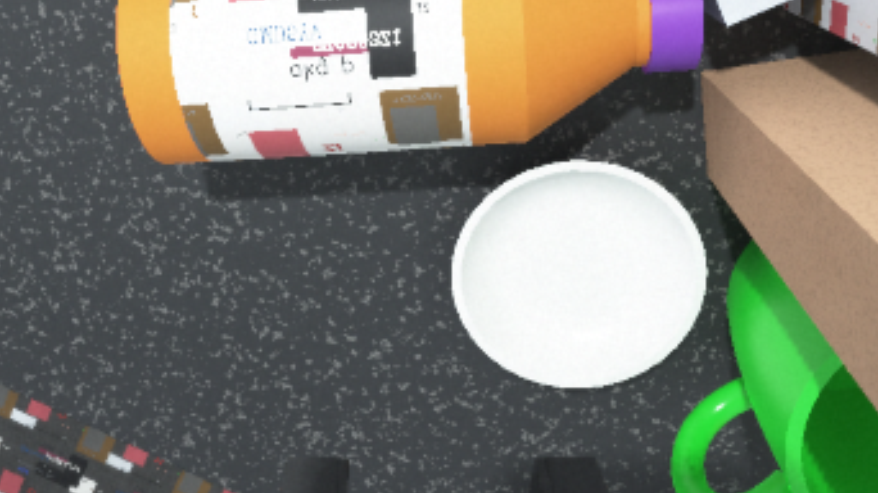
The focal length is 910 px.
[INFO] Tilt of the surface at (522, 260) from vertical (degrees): 89
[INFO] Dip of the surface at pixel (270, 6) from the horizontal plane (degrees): 31
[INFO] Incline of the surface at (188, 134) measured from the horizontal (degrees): 33
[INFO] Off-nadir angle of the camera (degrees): 24
